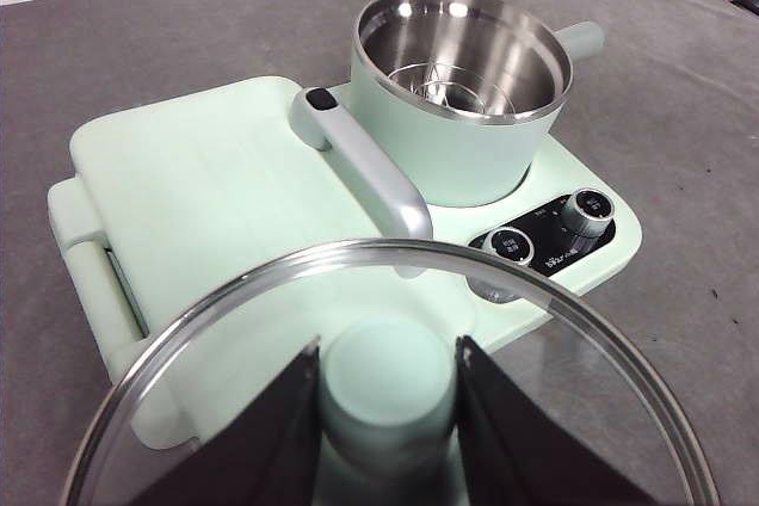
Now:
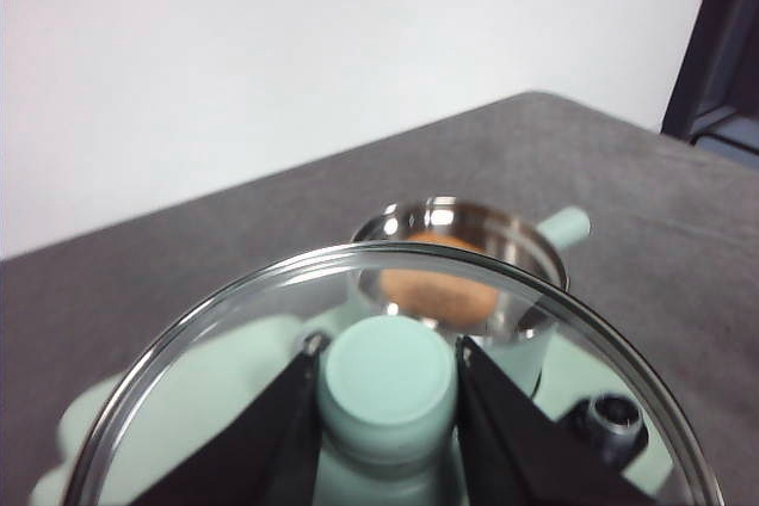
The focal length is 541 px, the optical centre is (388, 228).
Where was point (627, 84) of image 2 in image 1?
out of view
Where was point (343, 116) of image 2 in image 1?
out of view
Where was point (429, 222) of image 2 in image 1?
[443, 13]
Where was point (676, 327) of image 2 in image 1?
[660, 162]
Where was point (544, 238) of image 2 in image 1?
[557, 42]
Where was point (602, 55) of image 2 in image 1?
out of view
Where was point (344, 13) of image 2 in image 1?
out of view
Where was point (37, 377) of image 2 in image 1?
[39, 120]
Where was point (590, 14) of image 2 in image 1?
out of view
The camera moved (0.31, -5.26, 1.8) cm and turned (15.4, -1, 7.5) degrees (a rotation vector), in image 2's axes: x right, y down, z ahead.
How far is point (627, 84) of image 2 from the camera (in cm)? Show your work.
Match in image 1: out of view, so can't triangulate
Depth ≈ 128.4 cm
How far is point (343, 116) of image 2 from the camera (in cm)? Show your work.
Match in image 1: out of view, so can't triangulate
Depth ≈ 79.2 cm
